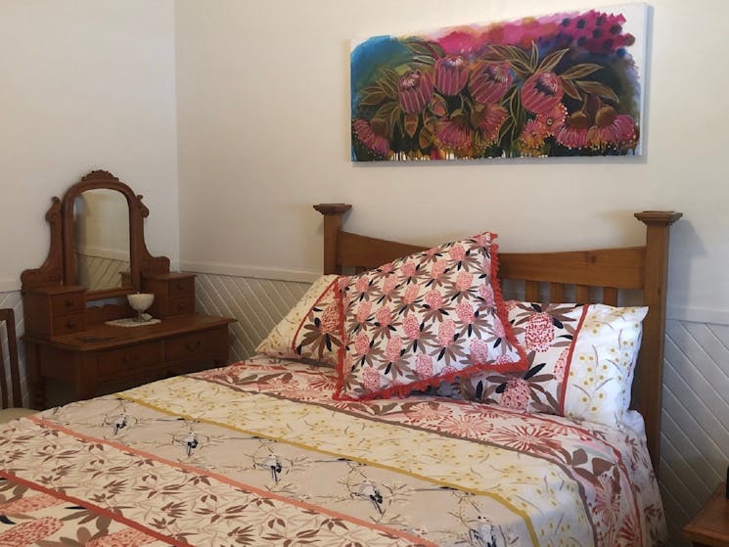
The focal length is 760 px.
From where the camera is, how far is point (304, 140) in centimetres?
331

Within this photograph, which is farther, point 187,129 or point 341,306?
point 187,129

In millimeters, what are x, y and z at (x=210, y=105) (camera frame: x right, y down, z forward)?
(-726, -796, 3604)

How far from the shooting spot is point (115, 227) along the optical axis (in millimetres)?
3420

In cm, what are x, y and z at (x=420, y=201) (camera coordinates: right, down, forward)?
(22, -28, 299)

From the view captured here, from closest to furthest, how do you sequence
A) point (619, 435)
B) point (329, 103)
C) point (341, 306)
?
1. point (619, 435)
2. point (341, 306)
3. point (329, 103)

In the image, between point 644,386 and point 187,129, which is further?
point 187,129

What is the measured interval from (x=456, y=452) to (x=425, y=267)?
0.74m

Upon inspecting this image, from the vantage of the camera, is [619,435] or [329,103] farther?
[329,103]

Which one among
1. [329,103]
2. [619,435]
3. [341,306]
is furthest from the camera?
[329,103]

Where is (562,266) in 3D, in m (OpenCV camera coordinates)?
(0.67, -0.02, 2.60)

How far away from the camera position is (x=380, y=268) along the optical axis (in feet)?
8.86

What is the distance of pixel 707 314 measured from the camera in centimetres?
241

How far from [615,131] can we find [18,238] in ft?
7.63

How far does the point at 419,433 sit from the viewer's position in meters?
2.14

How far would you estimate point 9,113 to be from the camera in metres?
3.03

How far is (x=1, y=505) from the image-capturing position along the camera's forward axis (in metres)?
1.69

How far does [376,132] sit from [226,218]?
3.16 ft

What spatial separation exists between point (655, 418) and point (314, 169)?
1.70m

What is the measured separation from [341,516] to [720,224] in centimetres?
153

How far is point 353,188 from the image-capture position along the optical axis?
3184 millimetres

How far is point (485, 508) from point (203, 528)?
2.00 feet

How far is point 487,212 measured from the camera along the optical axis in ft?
9.29
